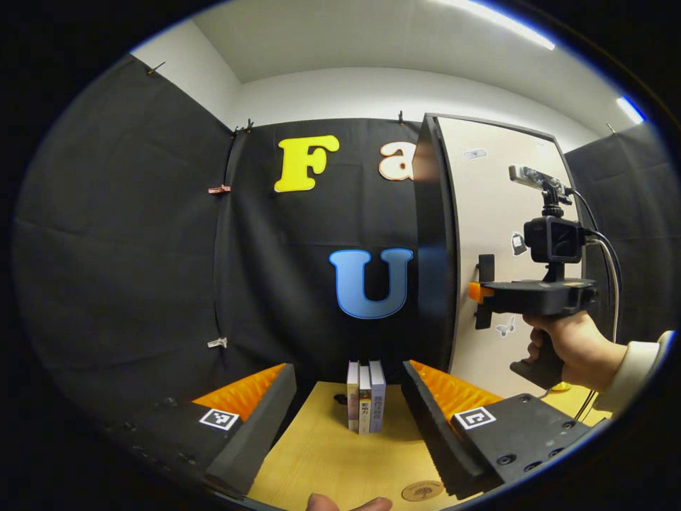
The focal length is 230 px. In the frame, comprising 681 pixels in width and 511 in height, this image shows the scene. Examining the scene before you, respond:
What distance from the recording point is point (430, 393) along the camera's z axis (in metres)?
0.093

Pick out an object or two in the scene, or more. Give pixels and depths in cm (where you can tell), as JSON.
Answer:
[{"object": "handle", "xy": [486, 267], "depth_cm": 33.7}, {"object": "round coaster", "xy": [423, 490]}, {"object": "desk", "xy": [333, 454]}]

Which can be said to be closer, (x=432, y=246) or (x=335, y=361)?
(x=432, y=246)

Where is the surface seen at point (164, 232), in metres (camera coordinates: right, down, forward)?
(-0.585, -0.089, 0.585)

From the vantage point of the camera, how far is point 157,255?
0.555m

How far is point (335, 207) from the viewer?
2.882ft

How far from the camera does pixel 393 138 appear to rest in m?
0.892

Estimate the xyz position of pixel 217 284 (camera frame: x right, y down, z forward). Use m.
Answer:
(-0.509, 0.136, 0.833)

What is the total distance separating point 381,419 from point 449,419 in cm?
62.4

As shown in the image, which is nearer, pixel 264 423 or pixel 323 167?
pixel 264 423

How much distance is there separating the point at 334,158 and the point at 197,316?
91.1 centimetres

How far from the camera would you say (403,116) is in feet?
2.951

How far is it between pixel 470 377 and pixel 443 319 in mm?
176

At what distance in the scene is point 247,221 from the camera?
2.873 ft

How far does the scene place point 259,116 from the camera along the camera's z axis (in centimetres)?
97.3

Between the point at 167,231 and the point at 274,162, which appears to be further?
the point at 274,162

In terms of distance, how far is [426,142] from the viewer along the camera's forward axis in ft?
1.464

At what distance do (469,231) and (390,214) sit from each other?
0.503 metres
